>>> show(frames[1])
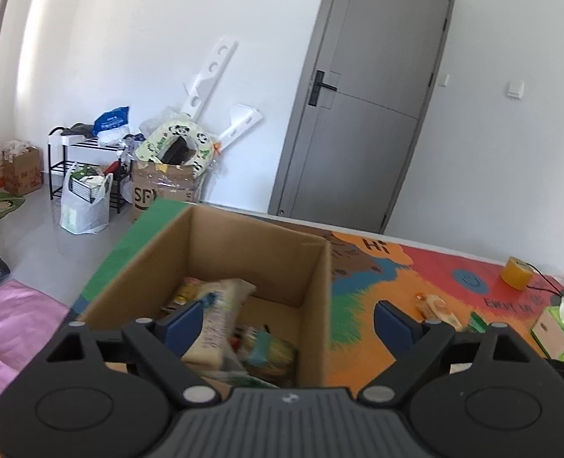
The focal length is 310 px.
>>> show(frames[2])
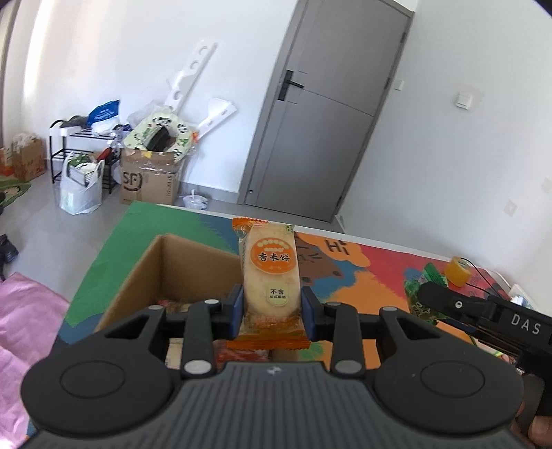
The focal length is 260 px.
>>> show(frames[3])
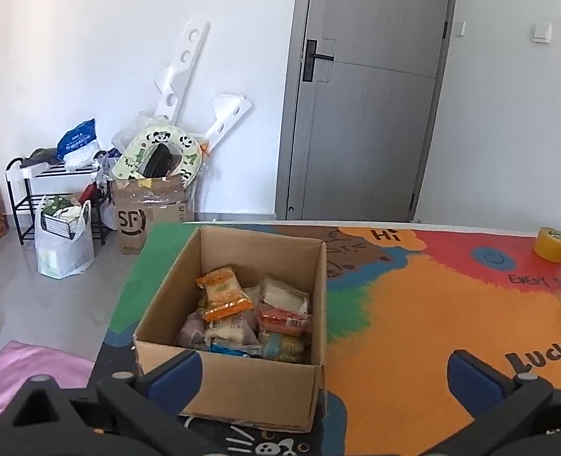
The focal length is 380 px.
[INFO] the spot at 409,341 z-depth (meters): 0.426
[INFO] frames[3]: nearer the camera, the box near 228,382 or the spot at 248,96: box near 228,382
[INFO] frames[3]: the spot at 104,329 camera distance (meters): 1.412
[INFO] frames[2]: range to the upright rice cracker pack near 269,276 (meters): 0.142
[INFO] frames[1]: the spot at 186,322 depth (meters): 0.117
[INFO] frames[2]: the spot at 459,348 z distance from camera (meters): 0.057
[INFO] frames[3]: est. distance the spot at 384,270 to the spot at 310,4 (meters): 1.649
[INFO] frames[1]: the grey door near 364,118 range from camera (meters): 1.806
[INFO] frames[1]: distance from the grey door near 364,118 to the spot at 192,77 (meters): 1.099
